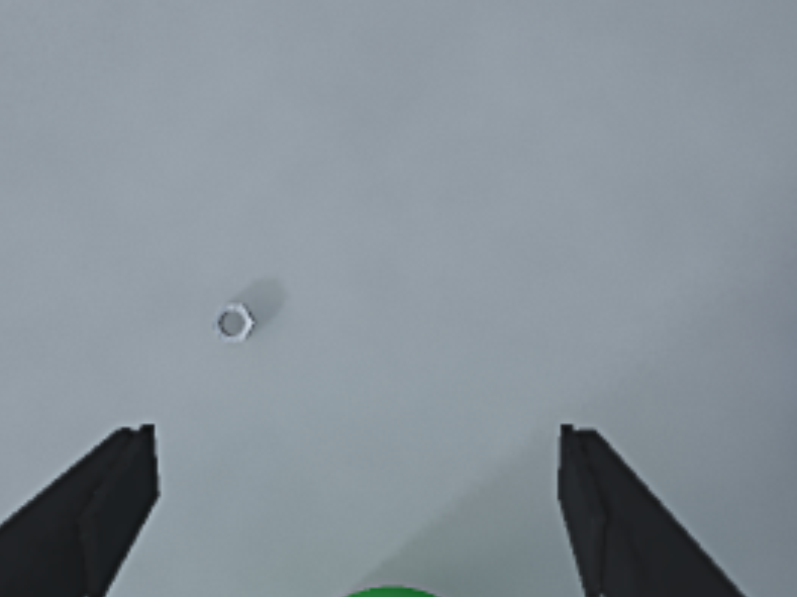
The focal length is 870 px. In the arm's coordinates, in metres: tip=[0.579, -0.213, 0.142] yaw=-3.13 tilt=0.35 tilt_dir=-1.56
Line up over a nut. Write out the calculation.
Nut: pixel (222, 331)
Going straight down, the gripper lands at: (383, 402)
Offset right in the picture ≈ -0.042 m
Offset up in the picture ≈ 0.018 m
Picture right, in the arm's axes = (cos(yaw), sin(yaw)) = (cos(-3.13), sin(-3.13)) = (-1.000, -0.012)
Picture up, in the arm's axes = (-sin(yaw), cos(yaw)) = (0.012, -1.000)
Move = offset right * picture right + offset up * picture up = -0.042 * (-1.000, -0.012) + 0.018 * (0.012, -1.000) = (0.042, -0.017) m
Target = tip + move = (0.579, -0.213) + (0.042, -0.017) = (0.621, -0.230) m
Length of the move = sqrt(0.042^2 + (-0.017)^2) = 0.045 m
Lined up to begin with (within 0.02 m)? 0.045 >= 0.02, so no
